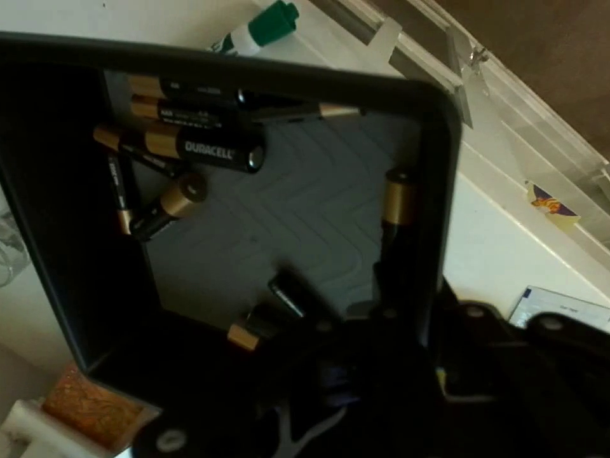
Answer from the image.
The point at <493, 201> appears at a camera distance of 300 millimetres.
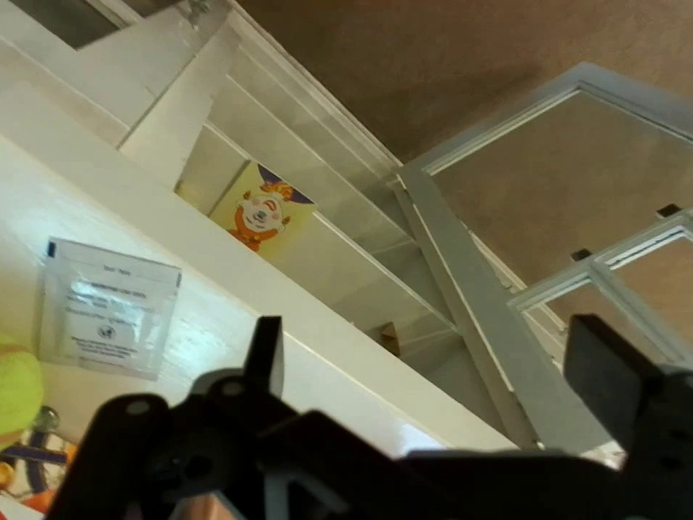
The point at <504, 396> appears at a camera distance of 671 millimetres.
